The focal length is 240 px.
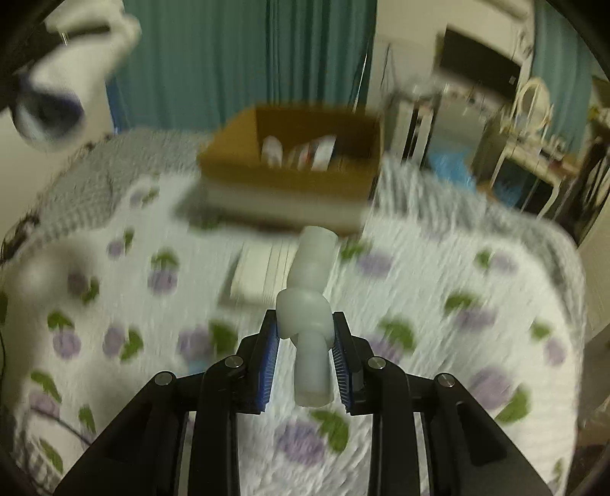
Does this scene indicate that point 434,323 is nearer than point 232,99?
Yes

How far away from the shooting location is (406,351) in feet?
0.64

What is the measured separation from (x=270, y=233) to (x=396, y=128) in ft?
5.00

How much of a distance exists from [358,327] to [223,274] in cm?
16.9

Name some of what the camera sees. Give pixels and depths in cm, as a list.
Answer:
- knotted white sock [307, 317]: 10.7 cm
- open cardboard box [290, 168]: 24.7 cm
- bed [439, 290]: 23.9 cm

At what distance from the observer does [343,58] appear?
4.929 feet

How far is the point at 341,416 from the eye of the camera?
160 millimetres

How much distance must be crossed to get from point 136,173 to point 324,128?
44.0 centimetres

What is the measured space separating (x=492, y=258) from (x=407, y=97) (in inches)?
62.24

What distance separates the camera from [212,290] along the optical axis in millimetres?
261

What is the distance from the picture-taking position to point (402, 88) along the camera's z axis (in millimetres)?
1411

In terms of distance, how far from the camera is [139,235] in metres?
0.32

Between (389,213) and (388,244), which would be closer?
(388,244)

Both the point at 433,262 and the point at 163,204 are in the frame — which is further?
the point at 163,204

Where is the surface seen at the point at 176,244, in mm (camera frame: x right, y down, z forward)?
(-187, -6, 306)

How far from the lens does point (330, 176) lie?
247 millimetres

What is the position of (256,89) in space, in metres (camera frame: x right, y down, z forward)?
(-0.408, -1.350, 1.642)

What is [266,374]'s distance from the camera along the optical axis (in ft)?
0.23
